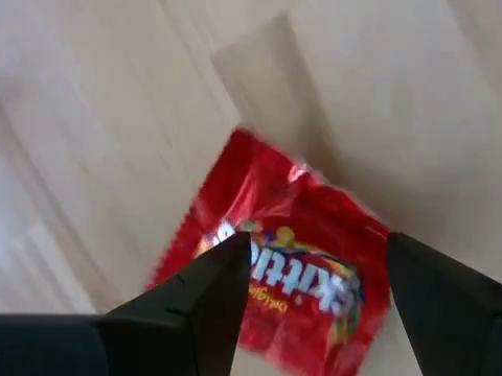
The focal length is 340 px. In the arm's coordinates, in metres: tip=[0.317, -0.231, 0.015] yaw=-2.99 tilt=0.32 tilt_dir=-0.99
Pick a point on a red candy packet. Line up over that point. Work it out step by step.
Red candy packet: at (318, 298)
Going straight down, the gripper lands at: (323, 248)
Offset right in the picture ≈ -0.002 m
Offset up in the picture ≈ -0.018 m
Picture right, in the arm's axes = (cos(yaw), sin(yaw)) = (cos(-2.99), sin(-2.99)) = (-0.989, -0.151)
Picture up, in the arm's axes = (-sin(yaw), cos(yaw)) = (0.151, -0.989)
Move = offset right * picture right + offset up * picture up = -0.002 * (-0.989, -0.151) + (-0.018) * (0.151, -0.989) = (-0.001, 0.018) m
New position = tip + move = (0.317, -0.231) + (-0.001, 0.018) = (0.316, -0.213) m
Length of the move = sqrt((-0.001)^2 + 0.018^2) = 0.018 m
Lined up before moving (within 0.02 m)? 0.018 < 0.02, so yes
